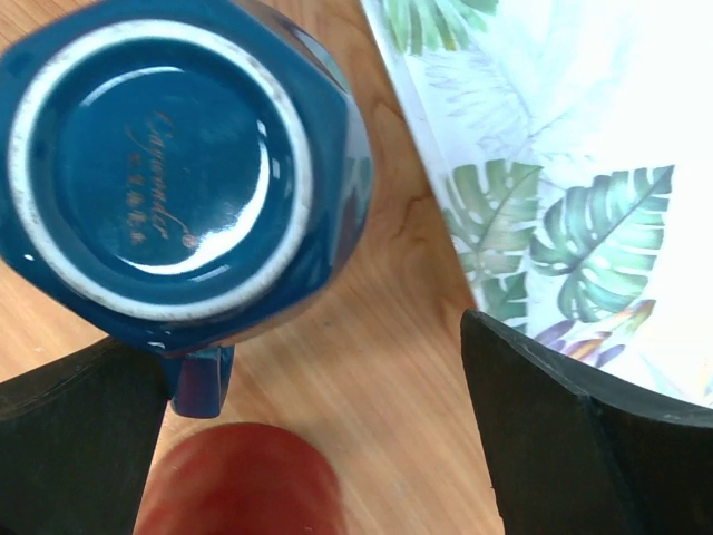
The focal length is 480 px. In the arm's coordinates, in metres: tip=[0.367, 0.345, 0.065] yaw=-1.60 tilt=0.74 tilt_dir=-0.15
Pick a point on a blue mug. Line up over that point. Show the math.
Blue mug: at (182, 173)
Going straight down, the gripper lands at: (294, 294)
Error right in the image ≈ -0.021 m
Error up in the image ≈ 0.043 m
Image right, in the arm's axes = (cos(yaw), sin(yaw)) = (cos(-1.60), sin(-1.60)) = (-0.029, -1.000)
Image up, in the arm's axes = (-sin(yaw), cos(yaw)) = (1.000, -0.029)
Move = error right × image right + error up × image up = -0.021 × (-0.029, -1.000) + 0.043 × (1.000, -0.029) = (0.044, 0.020) m
Target = tip + move = (0.367, 0.345) + (0.044, 0.020) = (0.411, 0.365) m
Distance to move = √(0.044² + 0.020²) = 0.048 m
Already lined up (within 0.02 m)? 0.048 ≥ 0.02, so no
